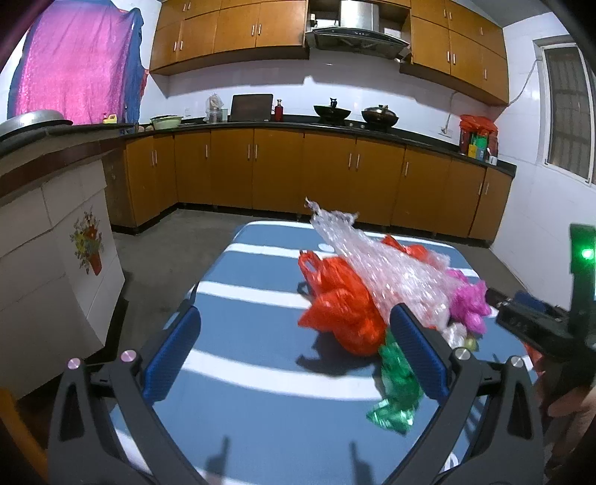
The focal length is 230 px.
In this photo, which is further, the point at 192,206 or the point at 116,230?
the point at 192,206

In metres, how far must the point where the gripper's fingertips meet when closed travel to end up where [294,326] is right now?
0.16

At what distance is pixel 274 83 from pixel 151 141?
1.25 metres

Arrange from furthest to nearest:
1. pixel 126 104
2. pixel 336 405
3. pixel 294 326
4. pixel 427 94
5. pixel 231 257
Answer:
pixel 427 94 → pixel 126 104 → pixel 231 257 → pixel 294 326 → pixel 336 405

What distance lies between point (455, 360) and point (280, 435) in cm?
17.1

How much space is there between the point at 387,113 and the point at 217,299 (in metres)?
1.78

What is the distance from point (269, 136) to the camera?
1.55 metres

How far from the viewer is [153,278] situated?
1067 mm

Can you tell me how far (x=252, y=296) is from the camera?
32.2cm

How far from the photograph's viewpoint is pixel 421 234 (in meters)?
1.76

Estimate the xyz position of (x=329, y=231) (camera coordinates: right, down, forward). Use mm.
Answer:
(38, -15, 265)

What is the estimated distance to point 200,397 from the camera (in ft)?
0.57

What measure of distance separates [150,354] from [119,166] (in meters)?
1.74

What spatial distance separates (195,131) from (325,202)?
3.990 ft

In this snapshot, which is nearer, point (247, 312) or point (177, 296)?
point (247, 312)

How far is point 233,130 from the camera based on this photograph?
1552 millimetres

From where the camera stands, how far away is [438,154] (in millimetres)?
1394

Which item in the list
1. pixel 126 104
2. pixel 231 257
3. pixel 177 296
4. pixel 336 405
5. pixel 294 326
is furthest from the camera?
pixel 126 104

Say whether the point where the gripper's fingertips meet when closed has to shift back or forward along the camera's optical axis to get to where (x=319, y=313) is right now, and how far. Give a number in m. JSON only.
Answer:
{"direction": "forward", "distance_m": 0.065}

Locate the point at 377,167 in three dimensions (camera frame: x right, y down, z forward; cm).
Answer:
(58.4, -55.6, 153.7)

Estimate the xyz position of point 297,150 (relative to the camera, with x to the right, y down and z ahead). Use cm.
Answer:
(0.0, -67.5, 157.0)

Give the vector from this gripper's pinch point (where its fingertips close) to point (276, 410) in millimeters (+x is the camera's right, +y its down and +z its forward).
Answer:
(-19, 122, 43)

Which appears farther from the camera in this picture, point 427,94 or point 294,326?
point 427,94

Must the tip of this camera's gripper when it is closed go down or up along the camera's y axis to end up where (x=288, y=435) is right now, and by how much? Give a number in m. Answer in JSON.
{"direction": "down", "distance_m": 0.135}

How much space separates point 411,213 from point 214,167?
1.63 meters

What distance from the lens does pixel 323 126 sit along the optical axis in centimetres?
146.8

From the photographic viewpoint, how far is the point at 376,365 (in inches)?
8.86
